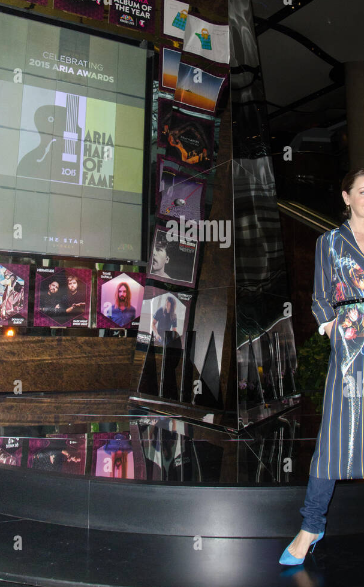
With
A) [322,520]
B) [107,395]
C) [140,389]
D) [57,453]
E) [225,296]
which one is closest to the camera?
[322,520]

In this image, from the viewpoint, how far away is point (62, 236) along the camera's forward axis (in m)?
5.85

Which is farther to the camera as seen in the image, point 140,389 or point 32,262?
point 32,262

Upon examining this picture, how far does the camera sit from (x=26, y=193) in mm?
5667

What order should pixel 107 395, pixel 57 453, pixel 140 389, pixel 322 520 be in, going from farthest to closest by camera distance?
pixel 107 395, pixel 140 389, pixel 57 453, pixel 322 520

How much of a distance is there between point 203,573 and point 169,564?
5.7 inches

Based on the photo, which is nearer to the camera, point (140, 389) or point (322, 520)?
point (322, 520)

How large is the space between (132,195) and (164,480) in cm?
407

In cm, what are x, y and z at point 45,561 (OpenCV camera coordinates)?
(-49, 97, 222)

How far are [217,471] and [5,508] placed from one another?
0.97 m

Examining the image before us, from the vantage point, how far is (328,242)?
2.37 meters

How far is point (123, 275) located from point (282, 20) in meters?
6.78

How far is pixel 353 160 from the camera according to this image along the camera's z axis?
11252 millimetres

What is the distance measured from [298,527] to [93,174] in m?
4.33

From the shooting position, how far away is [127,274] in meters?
6.17

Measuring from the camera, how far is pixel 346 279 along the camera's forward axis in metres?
2.31

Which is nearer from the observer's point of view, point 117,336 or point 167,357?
point 167,357

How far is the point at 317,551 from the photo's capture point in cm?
233

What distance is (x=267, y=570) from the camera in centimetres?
215

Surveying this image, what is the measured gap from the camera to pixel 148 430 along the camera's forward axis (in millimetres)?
3876

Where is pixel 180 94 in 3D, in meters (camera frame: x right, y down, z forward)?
(-0.01, -1.51, 4.43)

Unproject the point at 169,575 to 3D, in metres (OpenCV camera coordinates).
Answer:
(-0.04, 0.98, 2.12)

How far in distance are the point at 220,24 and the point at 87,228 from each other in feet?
8.21
